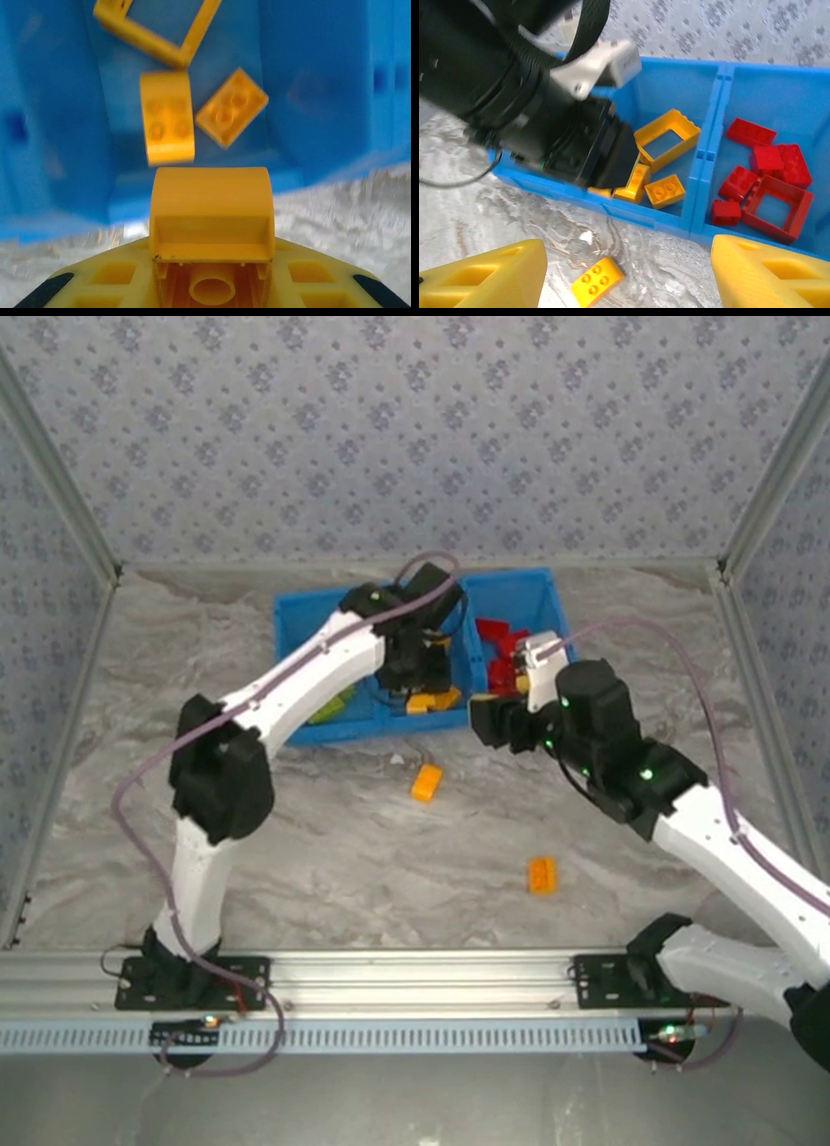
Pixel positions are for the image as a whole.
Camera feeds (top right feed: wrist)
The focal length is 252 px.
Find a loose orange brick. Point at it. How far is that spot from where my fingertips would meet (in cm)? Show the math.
Where the fingertips would meet: pixel (628, 248), depth ≈ 9.3 cm
Loose orange brick: pixel (598, 279), depth ≈ 29.9 cm
Forward = object depth − fingertip depth = 29.9 − 9.3 = 20.6 cm
Right of the fingertips ≈ -3.4 cm
Down from the fingertips ≈ 11.5 cm
Distance = √(forward² + right² + down²) = √(20.6² + (-3.4)² + 11.5²) = 23.8 cm
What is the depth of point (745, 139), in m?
0.38
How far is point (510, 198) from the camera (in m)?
0.42
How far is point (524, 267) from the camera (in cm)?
7.7
